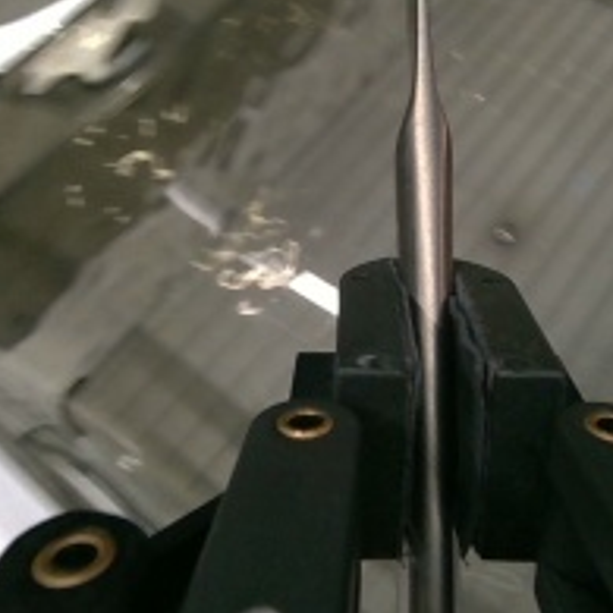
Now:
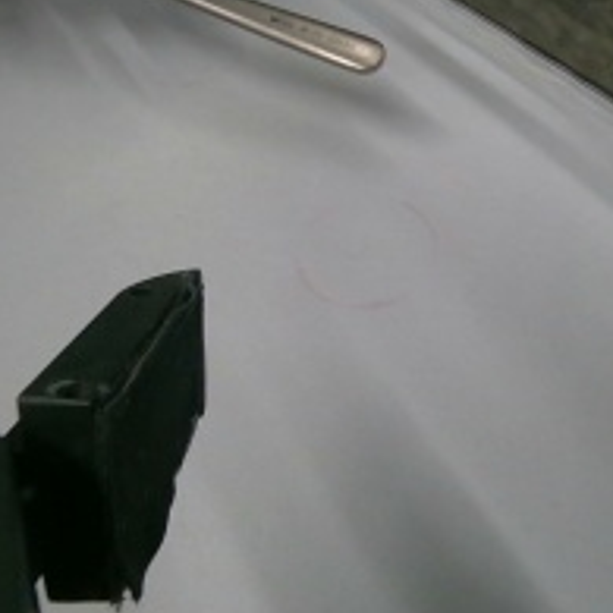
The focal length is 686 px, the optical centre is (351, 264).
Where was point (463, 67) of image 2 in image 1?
out of view
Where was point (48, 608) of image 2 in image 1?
out of view
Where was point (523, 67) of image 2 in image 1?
out of view
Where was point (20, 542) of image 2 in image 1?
on the gripper
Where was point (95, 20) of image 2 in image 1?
out of view
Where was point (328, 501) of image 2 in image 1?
out of view
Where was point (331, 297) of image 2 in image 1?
out of view
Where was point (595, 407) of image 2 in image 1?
out of view
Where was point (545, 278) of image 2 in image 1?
out of view
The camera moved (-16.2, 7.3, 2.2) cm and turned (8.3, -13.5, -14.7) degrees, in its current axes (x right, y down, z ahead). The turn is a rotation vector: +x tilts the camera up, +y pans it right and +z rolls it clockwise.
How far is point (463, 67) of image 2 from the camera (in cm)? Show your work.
Match in image 1: out of view, so can't triangulate
Estimated depth ~ 23.4 cm
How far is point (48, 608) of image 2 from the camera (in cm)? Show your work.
Match in image 1: out of view, so can't triangulate
Estimated depth ~ 13.2 cm
